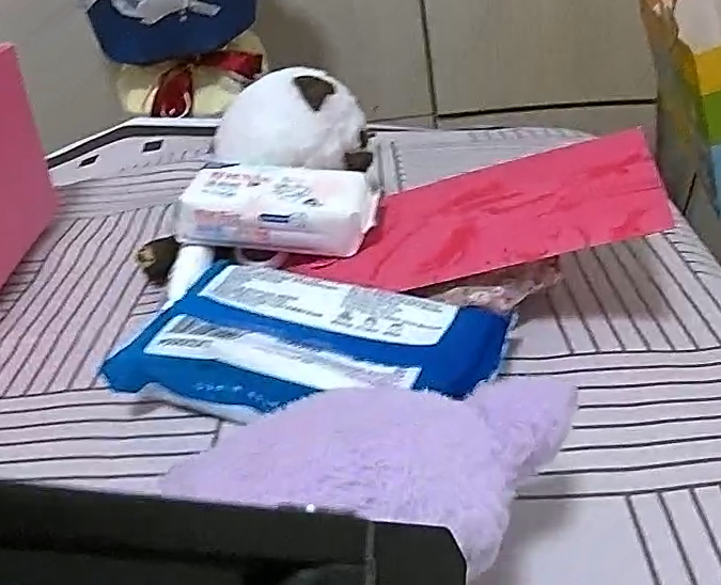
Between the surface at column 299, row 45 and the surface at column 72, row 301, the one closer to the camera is the surface at column 72, row 301.
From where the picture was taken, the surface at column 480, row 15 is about 108.9 centimetres away.
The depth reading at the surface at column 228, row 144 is 37.9 centimetres.
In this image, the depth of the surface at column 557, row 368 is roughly 28.0 centimetres.
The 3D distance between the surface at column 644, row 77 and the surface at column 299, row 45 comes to 51.5 centimetres.
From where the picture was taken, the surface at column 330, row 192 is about 34.1 centimetres away.
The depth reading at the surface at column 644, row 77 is 113.7 centimetres.
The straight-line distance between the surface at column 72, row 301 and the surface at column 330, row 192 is 13.7 centimetres.
